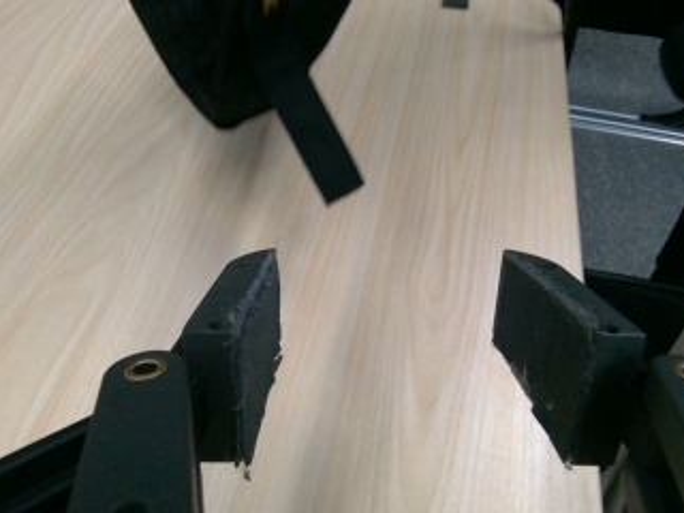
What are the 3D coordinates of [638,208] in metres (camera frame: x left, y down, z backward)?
(-0.727, -0.118, -1.122)

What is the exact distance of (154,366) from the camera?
0.228ft

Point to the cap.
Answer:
(216,54)

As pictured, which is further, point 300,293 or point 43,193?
point 43,193

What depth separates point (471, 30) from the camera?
13.65 inches

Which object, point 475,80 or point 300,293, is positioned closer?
point 300,293

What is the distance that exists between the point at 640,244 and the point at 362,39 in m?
0.999

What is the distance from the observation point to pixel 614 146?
1.241 meters

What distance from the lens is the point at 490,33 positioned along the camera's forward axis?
1.134ft

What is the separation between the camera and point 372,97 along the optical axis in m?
0.303

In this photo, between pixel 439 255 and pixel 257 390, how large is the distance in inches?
6.51

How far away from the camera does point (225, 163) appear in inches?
10.60

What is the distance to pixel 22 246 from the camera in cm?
23.6

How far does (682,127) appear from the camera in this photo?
127.6 centimetres

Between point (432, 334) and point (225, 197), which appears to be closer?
point (432, 334)

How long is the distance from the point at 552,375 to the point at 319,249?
16.4cm

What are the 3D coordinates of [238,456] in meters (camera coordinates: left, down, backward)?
(0.017, 0.033, -0.077)
